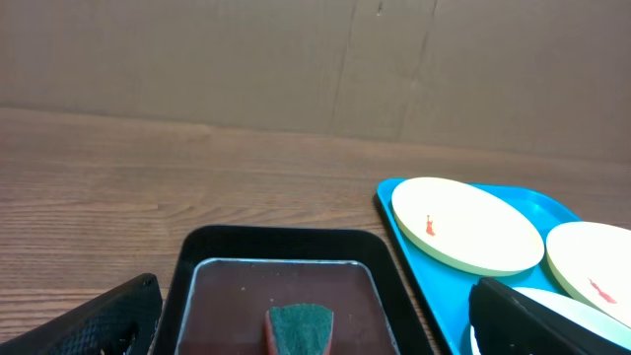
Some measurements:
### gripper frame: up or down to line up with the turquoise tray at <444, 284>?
Go down.

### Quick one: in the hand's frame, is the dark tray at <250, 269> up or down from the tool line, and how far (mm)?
Move 142 millimeters down.

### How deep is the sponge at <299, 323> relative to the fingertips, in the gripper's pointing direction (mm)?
The sponge at <299, 323> is 95 millimeters ahead.

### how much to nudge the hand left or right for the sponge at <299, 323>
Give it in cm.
Something like 1.3 centimeters left.

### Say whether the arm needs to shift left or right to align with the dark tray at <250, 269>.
That's left.

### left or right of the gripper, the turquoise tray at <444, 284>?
Looks like right.

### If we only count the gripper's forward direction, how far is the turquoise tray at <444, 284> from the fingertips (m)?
The turquoise tray at <444, 284> is 0.178 meters ahead.

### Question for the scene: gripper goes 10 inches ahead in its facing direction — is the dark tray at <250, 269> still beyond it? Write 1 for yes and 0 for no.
0

